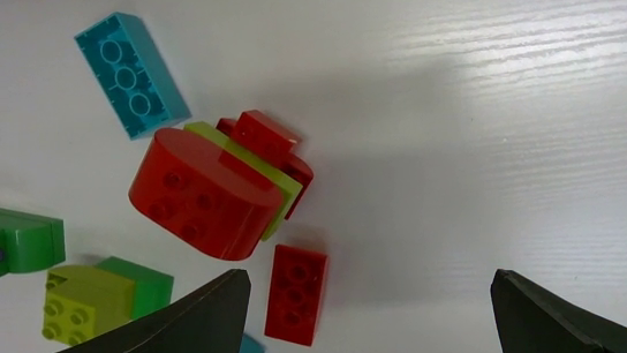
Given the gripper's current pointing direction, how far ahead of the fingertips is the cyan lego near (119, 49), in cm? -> Approximately 15.4cm.
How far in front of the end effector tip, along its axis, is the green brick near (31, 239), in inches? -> 3.9in from the fingertips.
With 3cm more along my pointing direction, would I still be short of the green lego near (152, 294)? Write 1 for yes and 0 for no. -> 1
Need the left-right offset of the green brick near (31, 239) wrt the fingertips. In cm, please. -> Something like 22.2cm to the left.
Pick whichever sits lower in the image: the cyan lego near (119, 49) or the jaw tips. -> In the image, the jaw tips appear lower than the cyan lego near (119, 49).
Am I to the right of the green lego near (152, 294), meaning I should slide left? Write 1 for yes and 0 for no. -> 1
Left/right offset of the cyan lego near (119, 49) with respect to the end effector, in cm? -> 14.0cm to the left to line up with the cyan lego near (119, 49).
